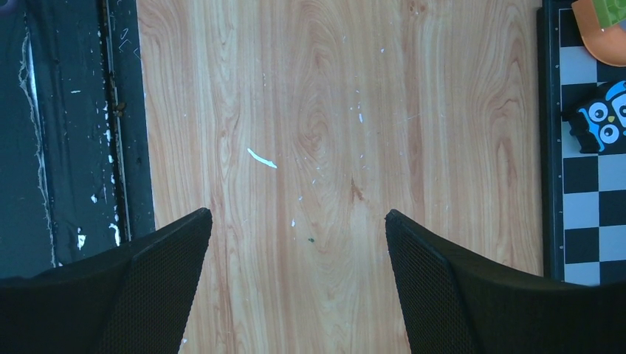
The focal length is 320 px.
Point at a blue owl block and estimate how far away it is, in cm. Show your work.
Position in the image: (596, 118)
Edge pixels: (594, 92), (594, 153)
Span in the image = 153 - 92 = 61 px
True span ~ 5.6 cm
Distance from the camera = focal length * true span / span in the image = 320 * 5.6 / 61 = 29.4 cm
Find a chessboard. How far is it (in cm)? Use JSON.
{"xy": [583, 177], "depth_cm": 31.0}
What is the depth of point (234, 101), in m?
0.31
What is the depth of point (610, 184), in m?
0.31
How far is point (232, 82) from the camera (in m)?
0.31
